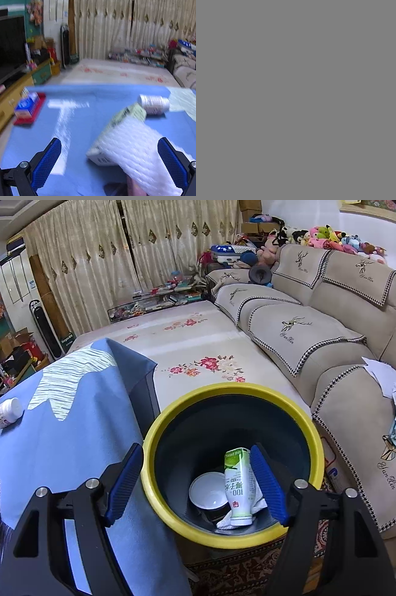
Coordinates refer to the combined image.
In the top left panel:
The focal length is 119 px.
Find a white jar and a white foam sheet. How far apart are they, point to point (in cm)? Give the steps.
White jar: pixel (154, 101), depth ≈ 28.6 cm
White foam sheet: pixel (139, 149), depth ≈ 12.5 cm
Difference in the image plane ≈ 10.3 cm
Depth difference = 28.6 - 12.5 = 16.1 cm
Distance = √(difference in the image plane² + depth difference²) = √(10.3² + 16.1²) = 19.1 cm
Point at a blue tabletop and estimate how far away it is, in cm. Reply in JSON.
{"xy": [85, 118], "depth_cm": 28.6}
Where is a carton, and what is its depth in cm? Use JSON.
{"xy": [137, 111], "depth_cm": 21.8}
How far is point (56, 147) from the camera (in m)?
0.10
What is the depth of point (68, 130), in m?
0.26
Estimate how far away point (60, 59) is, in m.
2.15
